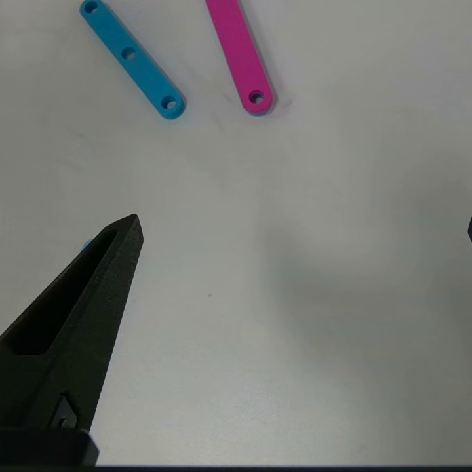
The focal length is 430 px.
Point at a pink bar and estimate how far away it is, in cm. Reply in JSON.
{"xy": [251, 80], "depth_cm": 26.5}
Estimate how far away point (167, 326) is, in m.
0.25
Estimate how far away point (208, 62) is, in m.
0.29
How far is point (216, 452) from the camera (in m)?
0.23
